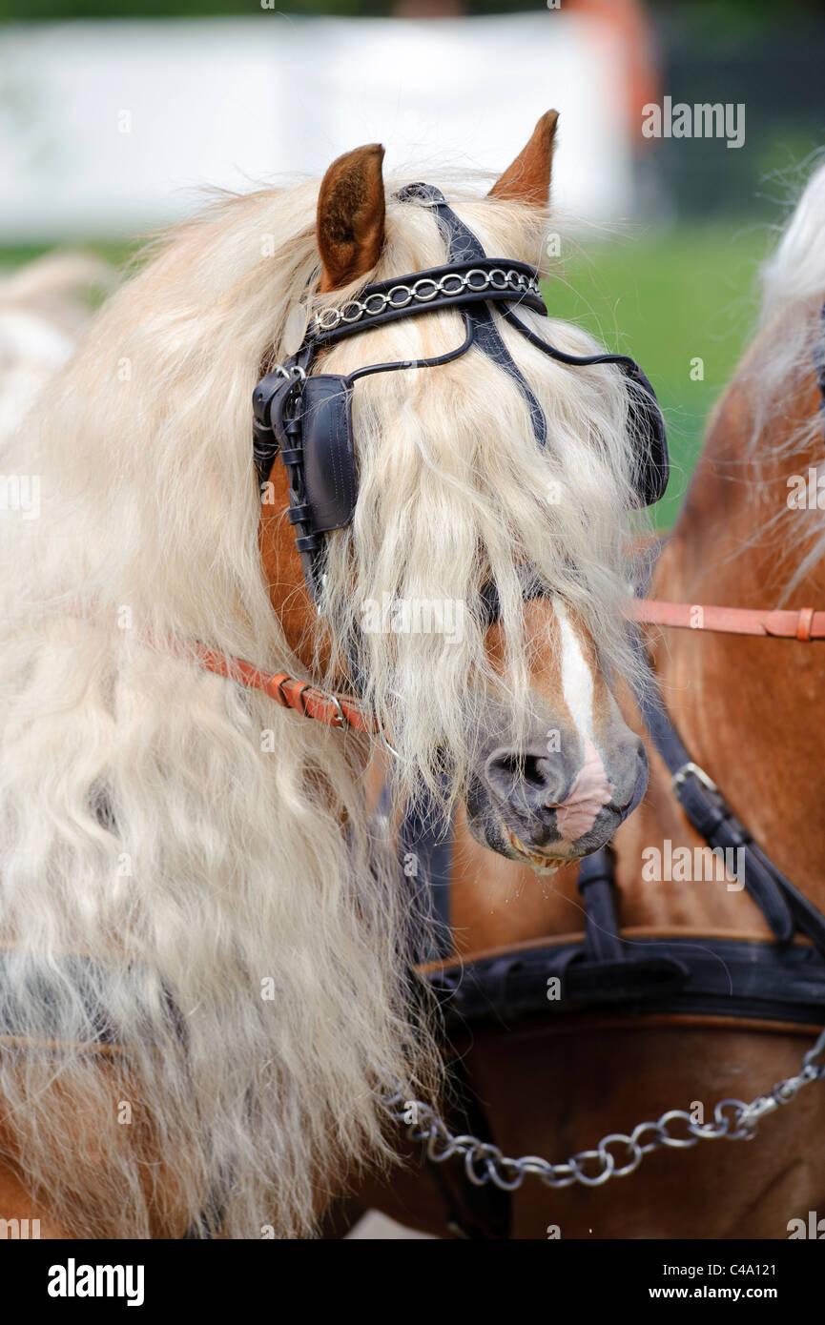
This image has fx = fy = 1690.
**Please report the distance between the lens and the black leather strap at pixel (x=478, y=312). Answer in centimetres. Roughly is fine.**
Around 177 centimetres

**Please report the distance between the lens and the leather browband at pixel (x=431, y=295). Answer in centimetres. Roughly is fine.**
Around 175 centimetres

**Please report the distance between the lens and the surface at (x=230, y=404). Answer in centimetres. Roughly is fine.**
Around 180 centimetres

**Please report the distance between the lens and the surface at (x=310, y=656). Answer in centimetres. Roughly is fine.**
Around 187 centimetres

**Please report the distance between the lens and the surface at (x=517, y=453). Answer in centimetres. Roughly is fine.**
Around 171 centimetres

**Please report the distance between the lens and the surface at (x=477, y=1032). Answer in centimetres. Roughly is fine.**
Around 223 centimetres

